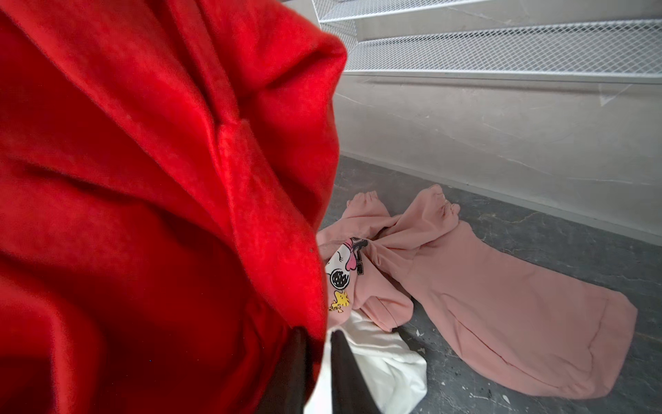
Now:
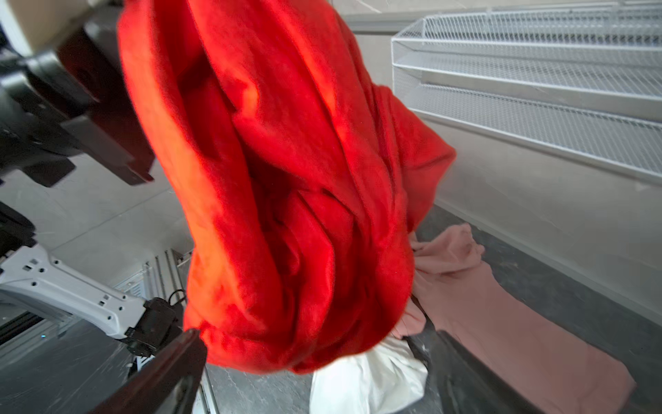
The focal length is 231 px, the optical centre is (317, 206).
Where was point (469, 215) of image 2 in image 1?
[439, 176]
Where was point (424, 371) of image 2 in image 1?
[422, 362]
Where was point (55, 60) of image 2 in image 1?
out of view
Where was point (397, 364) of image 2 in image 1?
[393, 364]
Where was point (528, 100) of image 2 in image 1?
[473, 31]
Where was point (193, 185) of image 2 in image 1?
moved
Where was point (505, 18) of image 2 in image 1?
out of view
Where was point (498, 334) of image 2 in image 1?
[491, 295]
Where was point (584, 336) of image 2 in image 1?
[575, 273]
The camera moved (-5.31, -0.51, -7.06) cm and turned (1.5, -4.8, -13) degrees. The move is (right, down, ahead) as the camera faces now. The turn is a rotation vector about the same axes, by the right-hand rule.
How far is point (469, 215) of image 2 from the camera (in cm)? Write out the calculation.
Match in image 1: (439, 176)
Lens distortion: small
Without the rotation = (439, 176) rotated by (-1.5, 4.8, 13) degrees = (468, 213)
Parallax in y = 213 - 215 = -2 px, too small to triangulate
Depth by eye ≈ 64.5 cm
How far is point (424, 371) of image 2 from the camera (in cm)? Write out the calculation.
Match in image 1: (422, 362)
Lens distortion: small, but non-square pixels can throw off triangulation
Depth by eye ≈ 39.3 cm
